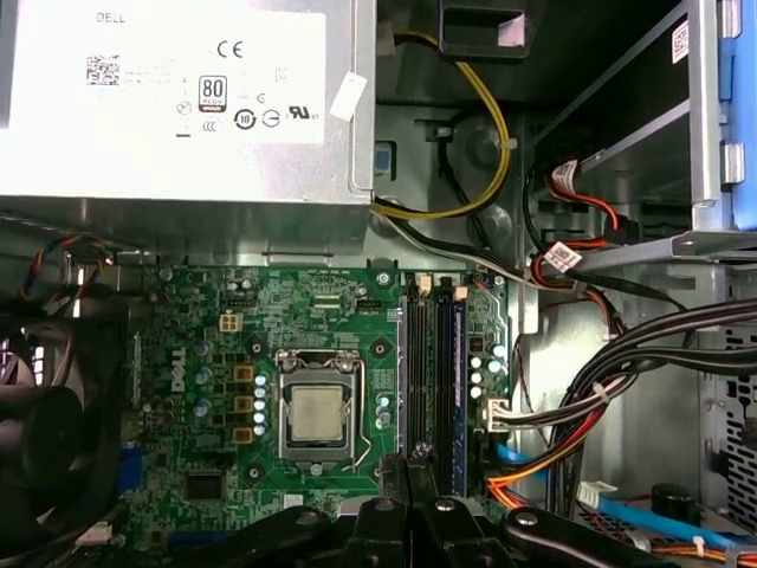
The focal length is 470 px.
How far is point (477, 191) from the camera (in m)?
0.307
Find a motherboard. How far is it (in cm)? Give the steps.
Position in the image: (277, 381)
Endpoints: (131, 408), (486, 408)
Size in the image = 486 - 131 = 355 px
Physical size ≈ 21.2 cm
Depth = focal length · physical size / size in the image = 470 · 21.2 / 355 = 28.1 cm
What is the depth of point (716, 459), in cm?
31.3
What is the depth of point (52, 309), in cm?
22.0
